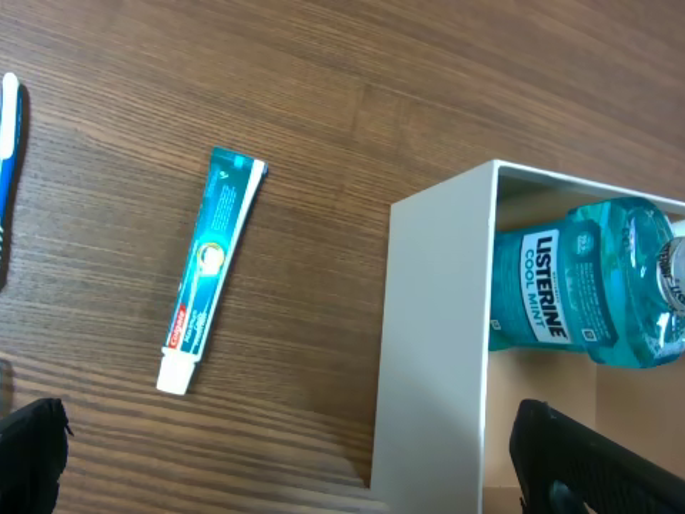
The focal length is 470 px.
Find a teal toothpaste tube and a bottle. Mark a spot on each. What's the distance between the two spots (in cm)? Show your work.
Teal toothpaste tube: pixel (236, 170), depth ≈ 27.7 cm
Bottle: pixel (602, 286), depth ≈ 19.8 cm
Difference in the image plane ≈ 18.0 cm
Depth difference = 27.7 − 19.8 = 7.9 cm
Distance = √(difference in the image plane² + depth difference²) = √(18.0² + 7.9²) = 19.7 cm
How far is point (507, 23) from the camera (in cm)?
36.3
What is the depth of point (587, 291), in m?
0.21
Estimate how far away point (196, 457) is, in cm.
26.0
